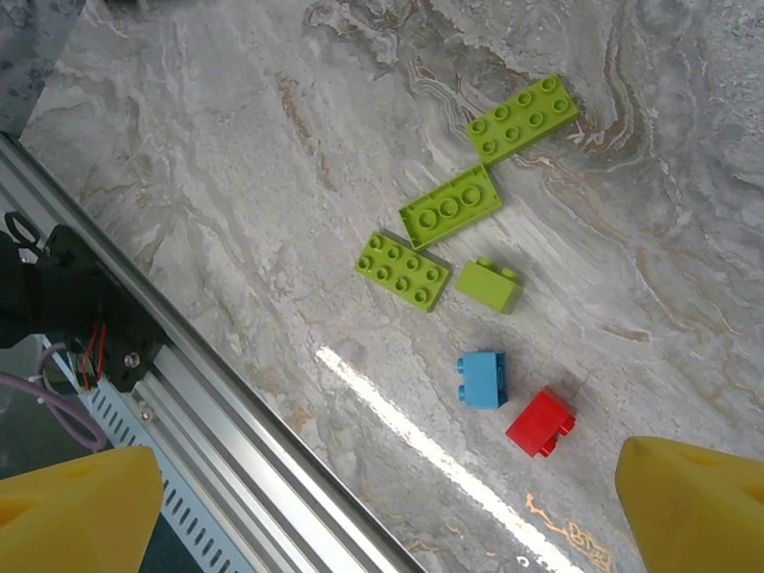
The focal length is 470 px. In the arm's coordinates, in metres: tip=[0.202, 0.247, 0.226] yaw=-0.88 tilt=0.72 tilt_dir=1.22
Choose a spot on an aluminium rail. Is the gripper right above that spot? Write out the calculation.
Aluminium rail: at (240, 395)
Where the gripper would land: (530, 394)
Error right in the picture ≈ -0.226 m
Error up in the picture ≈ -0.002 m
Picture right, in the arm's axes = (cos(yaw), sin(yaw)) = (cos(-0.88), sin(-0.88)) = (0.637, -0.771)
Picture up, in the arm's axes = (-sin(yaw), cos(yaw)) = (0.771, 0.637)
Move = error right * picture right + error up * picture up = -0.226 * (0.637, -0.771) + (-0.002) * (0.771, 0.637) = (-0.146, 0.173) m
Target = tip + move = (0.202, 0.247) + (-0.146, 0.173) = (0.056, 0.420) m
Distance to move = sqrt((-0.146)^2 + 0.173^2) = 0.226 m
Lined up (within 0.02 m)? 0.226 >= 0.02, so no
